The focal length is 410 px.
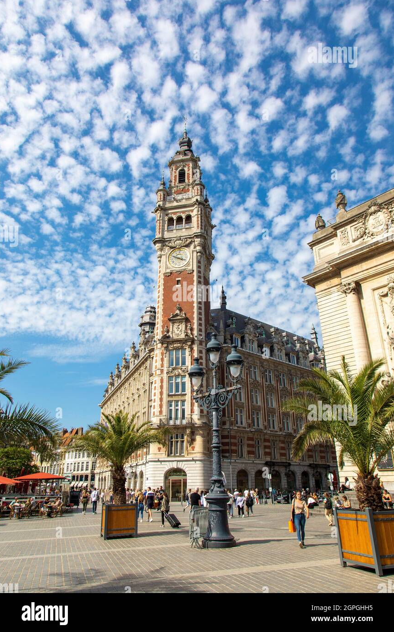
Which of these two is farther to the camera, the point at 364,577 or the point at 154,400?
the point at 154,400

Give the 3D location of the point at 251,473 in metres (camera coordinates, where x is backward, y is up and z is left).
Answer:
(-46.02, -17.59, -6.11)

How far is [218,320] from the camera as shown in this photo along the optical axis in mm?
54155

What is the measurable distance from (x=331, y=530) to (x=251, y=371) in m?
33.0

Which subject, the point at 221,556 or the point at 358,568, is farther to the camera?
the point at 221,556

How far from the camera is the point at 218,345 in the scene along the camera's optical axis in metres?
15.0

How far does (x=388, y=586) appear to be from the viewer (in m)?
7.98

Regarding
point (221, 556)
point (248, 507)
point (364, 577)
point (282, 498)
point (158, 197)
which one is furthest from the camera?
point (158, 197)

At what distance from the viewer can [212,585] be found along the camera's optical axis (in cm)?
814

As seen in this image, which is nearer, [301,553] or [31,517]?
[301,553]

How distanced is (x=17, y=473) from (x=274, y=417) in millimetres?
39514

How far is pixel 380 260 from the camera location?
24.9m

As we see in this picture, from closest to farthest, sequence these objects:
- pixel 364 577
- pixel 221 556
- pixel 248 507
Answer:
pixel 364 577, pixel 221 556, pixel 248 507

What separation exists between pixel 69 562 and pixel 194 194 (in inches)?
1853

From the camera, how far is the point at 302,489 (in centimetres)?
4989

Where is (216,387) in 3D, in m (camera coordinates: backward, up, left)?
(-14.64, -2.56, -0.70)

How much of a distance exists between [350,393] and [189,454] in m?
29.3

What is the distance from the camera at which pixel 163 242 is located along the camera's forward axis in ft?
163

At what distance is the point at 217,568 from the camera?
9.92m

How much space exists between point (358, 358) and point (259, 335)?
32.5 m

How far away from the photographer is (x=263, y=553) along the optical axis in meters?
12.1

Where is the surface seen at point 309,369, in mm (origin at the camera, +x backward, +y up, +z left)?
(-60063, -7873, -16499)

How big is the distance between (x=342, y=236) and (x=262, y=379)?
92.9 feet
